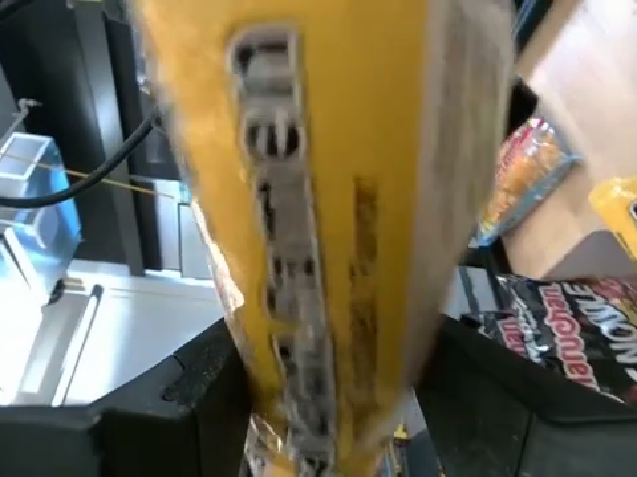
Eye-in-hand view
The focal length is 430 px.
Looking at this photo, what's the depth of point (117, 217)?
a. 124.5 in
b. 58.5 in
a
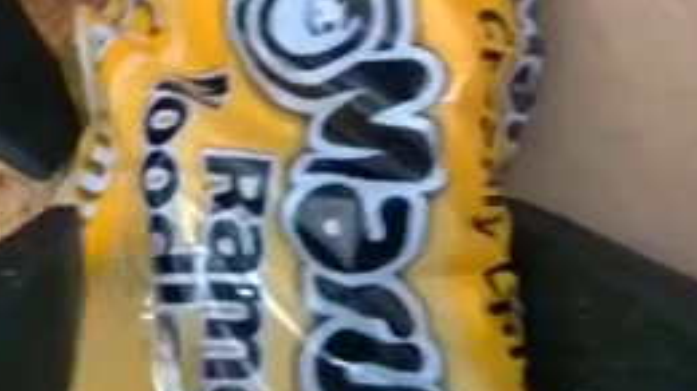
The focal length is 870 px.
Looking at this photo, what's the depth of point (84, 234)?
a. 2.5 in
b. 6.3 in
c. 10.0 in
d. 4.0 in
d
